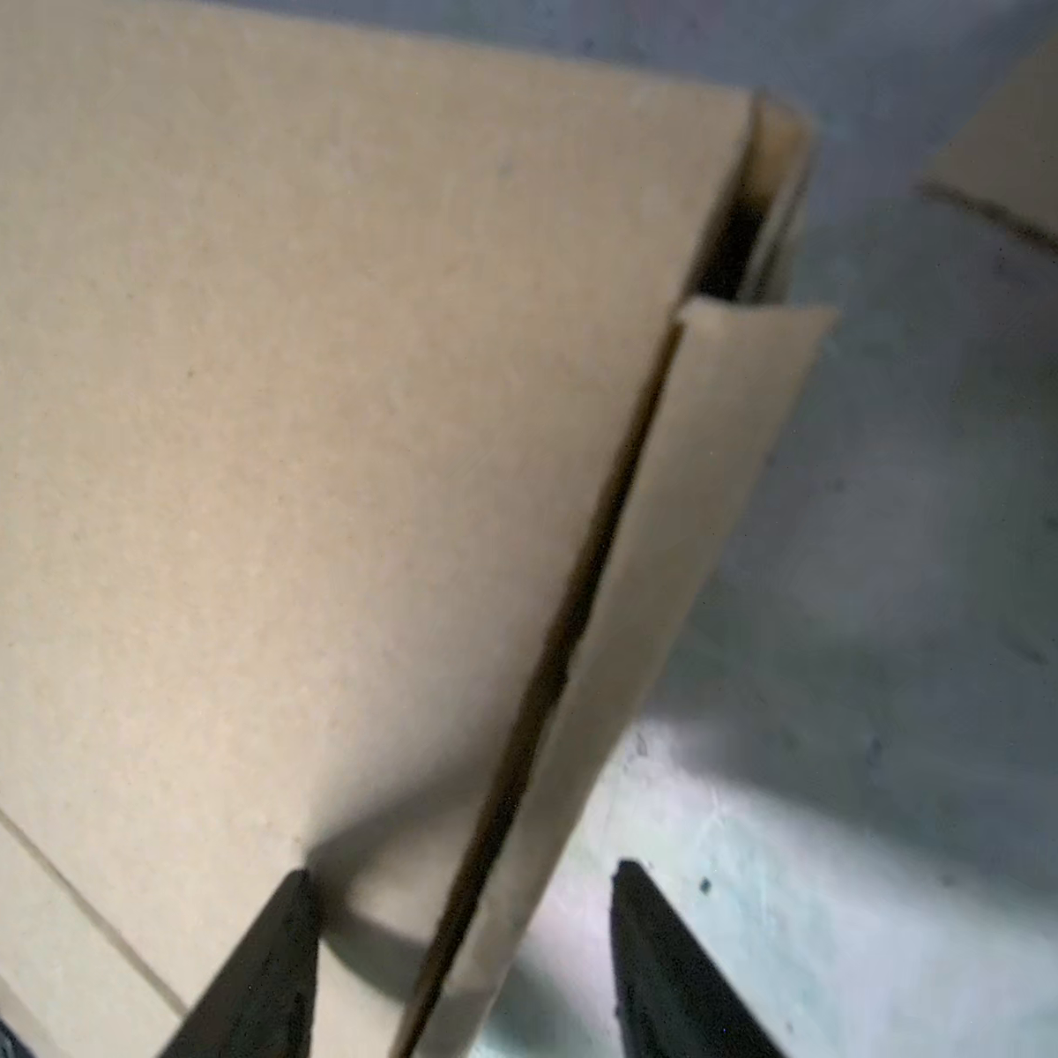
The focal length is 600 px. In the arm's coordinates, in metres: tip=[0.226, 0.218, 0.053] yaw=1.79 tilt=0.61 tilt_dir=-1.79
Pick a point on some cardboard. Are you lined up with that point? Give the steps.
Cardboard: pixel (204, 324)
Spot straight below the gripper: (449, 894)
Offset right in the image ≈ -0.029 m
Offset up in the image ≈ 0.080 m
Image right, in the arm's axes = (cos(yaw), sin(yaw)) = (cos(1.79), sin(1.79)) = (-0.217, 0.976)
Image up, in the arm's axes = (-sin(yaw), cos(yaw)) = (-0.976, -0.217)
Move = offset right × image right + offset up × image up = -0.029 × (-0.217, 0.976) + 0.080 × (-0.976, -0.217) = (-0.072, -0.046) m
New position = tip + move = (0.226, 0.218) + (-0.072, -0.046) = (0.154, 0.172) m
Distance to move = √((-0.072)² + (-0.046)²) = 0.085 m
Lined up (within 0.02 m)? 0.085 ≥ 0.02, so no
